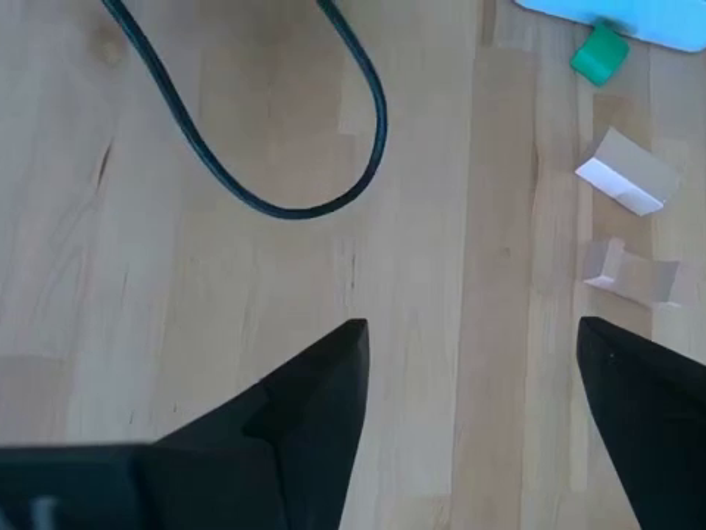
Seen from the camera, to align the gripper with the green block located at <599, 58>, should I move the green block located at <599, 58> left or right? Left
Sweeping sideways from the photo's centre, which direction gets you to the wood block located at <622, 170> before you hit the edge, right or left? Right
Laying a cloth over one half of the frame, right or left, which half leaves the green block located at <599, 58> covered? Right
